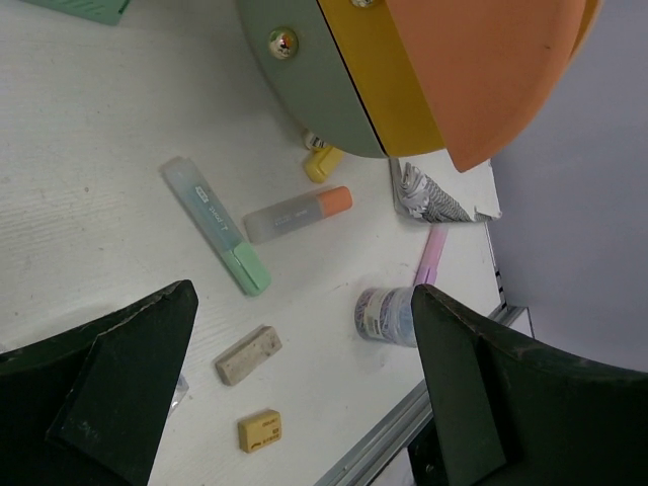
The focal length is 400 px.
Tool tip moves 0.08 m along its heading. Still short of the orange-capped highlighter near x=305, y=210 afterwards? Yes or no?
Yes
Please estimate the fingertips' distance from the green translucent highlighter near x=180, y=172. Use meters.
It's 0.175 m.
